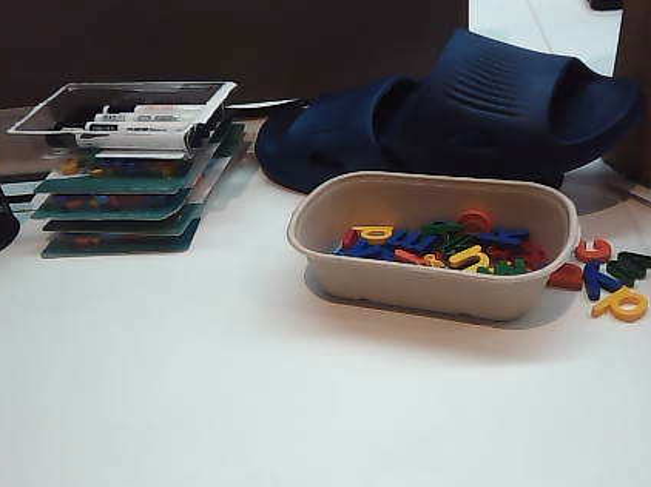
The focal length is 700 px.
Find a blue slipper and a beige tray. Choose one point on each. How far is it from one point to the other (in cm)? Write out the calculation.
Blue slipper: pixel (500, 110), depth ≈ 50.4 cm
Beige tray: pixel (401, 199), depth ≈ 53.4 cm
Gap across the image ≈ 8.9 cm
Depth gap = 53.4 − 50.4 = 3.0 cm
Distance = √(gap across the image² + depth gap²) = √(8.9² + 3.0²) = 9.4 cm
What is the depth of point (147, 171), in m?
0.592
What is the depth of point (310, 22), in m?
0.674
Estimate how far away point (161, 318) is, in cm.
51.1
